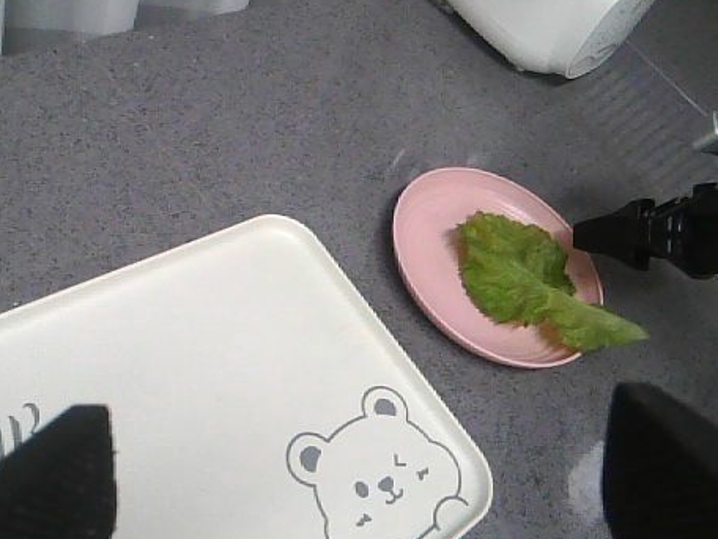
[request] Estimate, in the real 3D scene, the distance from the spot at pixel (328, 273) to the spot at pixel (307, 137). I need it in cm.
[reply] About 15.2 cm
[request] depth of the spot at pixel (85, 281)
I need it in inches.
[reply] About 20.2 in
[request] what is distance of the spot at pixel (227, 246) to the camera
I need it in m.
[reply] About 0.565 m
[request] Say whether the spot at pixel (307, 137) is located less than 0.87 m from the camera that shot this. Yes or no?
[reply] Yes
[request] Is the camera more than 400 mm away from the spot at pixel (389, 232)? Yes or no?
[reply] Yes
